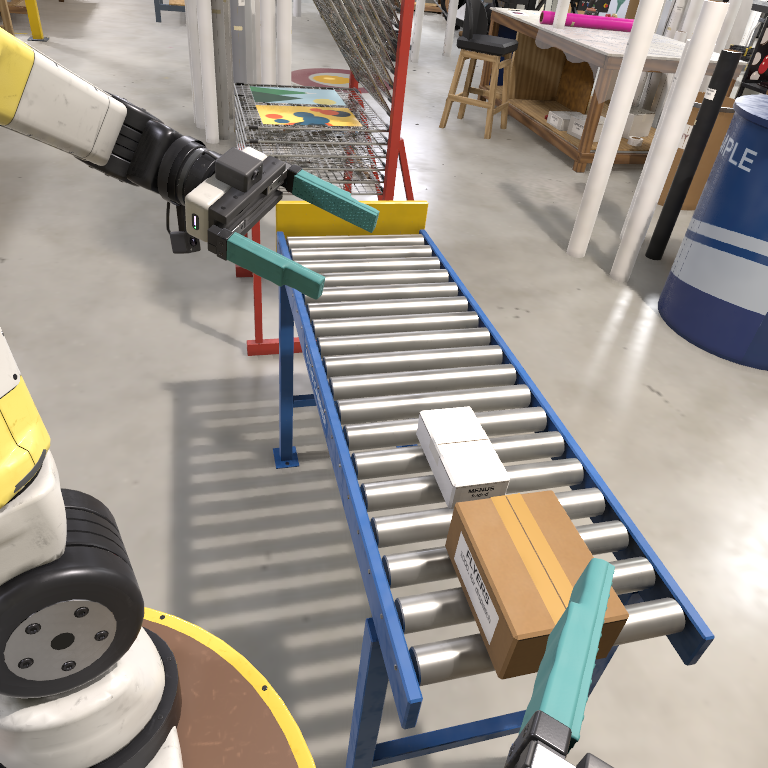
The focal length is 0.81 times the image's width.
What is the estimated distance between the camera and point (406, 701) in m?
0.789

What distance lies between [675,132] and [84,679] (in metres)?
3.410

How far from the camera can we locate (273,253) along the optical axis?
1.926ft

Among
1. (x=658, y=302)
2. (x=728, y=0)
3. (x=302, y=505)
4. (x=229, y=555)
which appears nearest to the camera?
(x=229, y=555)

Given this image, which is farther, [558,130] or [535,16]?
[535,16]

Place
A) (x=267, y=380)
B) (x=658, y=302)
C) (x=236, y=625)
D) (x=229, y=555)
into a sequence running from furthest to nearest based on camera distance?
(x=658, y=302)
(x=267, y=380)
(x=229, y=555)
(x=236, y=625)

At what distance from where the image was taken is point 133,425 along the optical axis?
88.68 inches

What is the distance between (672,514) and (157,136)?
2077mm

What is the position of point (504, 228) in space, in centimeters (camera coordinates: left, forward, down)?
(-77.4, 404.1, -99.9)

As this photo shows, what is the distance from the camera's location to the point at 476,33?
560.6cm

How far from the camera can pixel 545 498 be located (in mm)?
935

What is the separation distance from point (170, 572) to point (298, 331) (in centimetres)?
81.4

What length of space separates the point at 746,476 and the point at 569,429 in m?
0.658

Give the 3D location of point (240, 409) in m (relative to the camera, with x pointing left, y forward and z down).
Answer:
(0.542, 2.378, 0.096)

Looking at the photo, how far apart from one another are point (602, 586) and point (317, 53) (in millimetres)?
9007

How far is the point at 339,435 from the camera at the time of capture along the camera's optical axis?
1.160 m

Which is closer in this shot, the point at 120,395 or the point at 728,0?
the point at 120,395

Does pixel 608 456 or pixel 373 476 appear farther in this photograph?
pixel 608 456

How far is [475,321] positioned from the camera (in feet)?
5.089

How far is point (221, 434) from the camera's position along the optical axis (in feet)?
7.411

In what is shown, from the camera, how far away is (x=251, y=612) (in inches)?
67.34

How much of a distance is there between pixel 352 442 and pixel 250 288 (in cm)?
212.2

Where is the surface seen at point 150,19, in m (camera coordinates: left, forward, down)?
(3.317, 8.936, -5.177)
